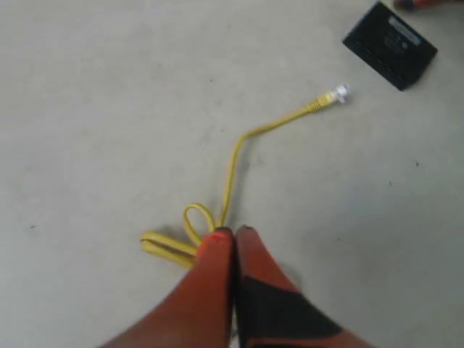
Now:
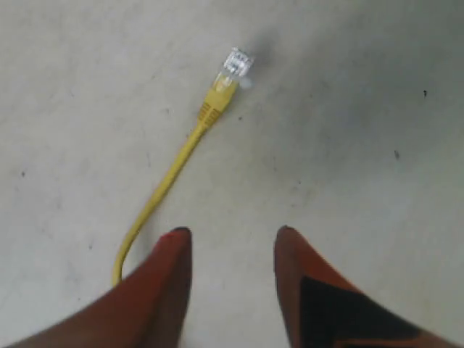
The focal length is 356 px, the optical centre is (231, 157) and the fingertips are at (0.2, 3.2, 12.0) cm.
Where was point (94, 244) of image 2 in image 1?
[225, 130]
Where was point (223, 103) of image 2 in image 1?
[326, 103]
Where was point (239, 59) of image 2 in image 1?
[344, 87]
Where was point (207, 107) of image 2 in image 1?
[316, 101]
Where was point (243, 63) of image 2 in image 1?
[346, 90]
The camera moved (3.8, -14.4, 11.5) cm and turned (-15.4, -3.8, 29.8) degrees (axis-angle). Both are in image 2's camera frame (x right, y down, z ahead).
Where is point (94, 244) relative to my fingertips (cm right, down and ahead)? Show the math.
Same point in image 1: (225, 130)
Lens distortion: small
Corrected for the turn = (225, 130) rotated by (15.4, 3.8, -29.8) degrees = (209, 35)
Parallax in y = 35 - 244 = -209 px
Pixels from centre = 35 - 157 = -122 px
Depth = (focal length * move down - pixels from centre * move ahead) / parallax = (356 * (-14.4) - (-122) * 11.5) / (-209) = (-5126.4 - (-1403)) / (-209) = -3723.4 / (-209) = 17.8 cm
Right of the camera = (x - centre x) * depth / focal length = (94 - 231) * 17.8 / 356 = -6.8 cm
Down from the camera = (y - centre y) * depth / focal length = (244 - 157) * 17.8 / 356 = 4.4 cm
From the fingertips = (right, down, depth) - fingertips = (-6.8, 4.4, 17.8) - (0.2, 3.2, 12.0) = (-7.0, 1.2, 5.8) cm
Between the fingers? no
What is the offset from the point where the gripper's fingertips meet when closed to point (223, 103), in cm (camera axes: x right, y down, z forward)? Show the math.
Same point in image 1: (326, 103)
Lens distortion: small
Corrected for the turn = (326, 103) rotated by (15.4, 3.8, -29.8) degrees = (291, -53)
Parallax in y = -53 - 103 = -156 px
Pixels from centre = -53 - 157 = -210 px
Depth = (focal length * move down - pixels from centre * move ahead) / parallax = (356 * (-14.4) - (-210) * 11.5) / (-156) = (-5126.4 - (-2415)) / (-156) = -2711.4 / (-156) = 17.4 cm
Right of the camera = (x - centre x) * depth / focal length = (223 - 231) * 17.4 / 356 = -0.4 cm
Down from the camera = (y - centre y) * depth / focal length = (103 - 157) * 17.4 / 356 = -2.6 cm
From the fingertips = (right, down, depth) - fingertips = (-0.4, -2.6, 17.4) - (0.2, 3.2, 12.0) = (-0.6, -5.8, 5.4) cm
Between the fingers? no
